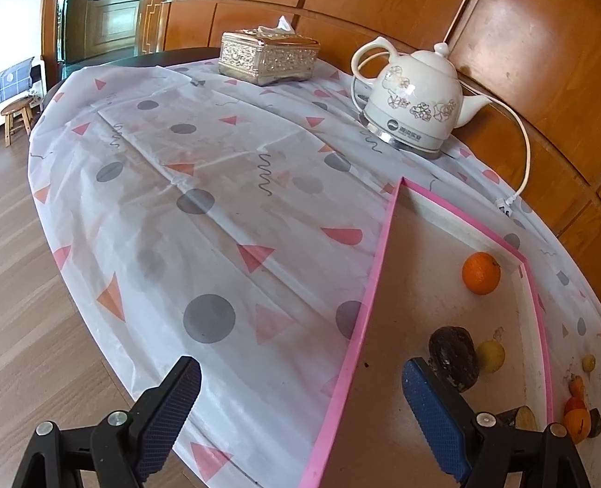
Input: Of the spot at pixel x=530, y=356 and the spot at pixel x=490, y=223, which has the smaller depth?
Output: spot at pixel x=530, y=356
Input: distance from camera to the spot at pixel x=92, y=433? Give it in mm. Leave out the unit.
Output: 51
Input: Tell me the distance from the viewpoint to the spot at pixel x=178, y=282. Give it in mm. Leave out the unit.
Output: 169
